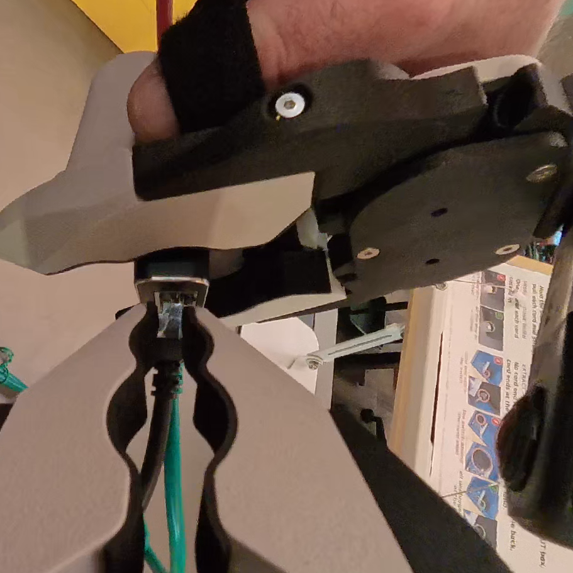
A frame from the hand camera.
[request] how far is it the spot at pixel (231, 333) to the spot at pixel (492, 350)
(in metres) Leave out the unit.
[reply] 0.427
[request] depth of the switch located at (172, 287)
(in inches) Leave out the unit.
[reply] 5.7
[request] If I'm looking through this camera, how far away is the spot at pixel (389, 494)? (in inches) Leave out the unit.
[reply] 3.1
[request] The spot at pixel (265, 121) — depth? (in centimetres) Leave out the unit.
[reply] 10.9
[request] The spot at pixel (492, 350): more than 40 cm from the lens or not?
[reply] yes
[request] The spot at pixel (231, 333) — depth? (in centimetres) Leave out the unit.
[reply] 11.7
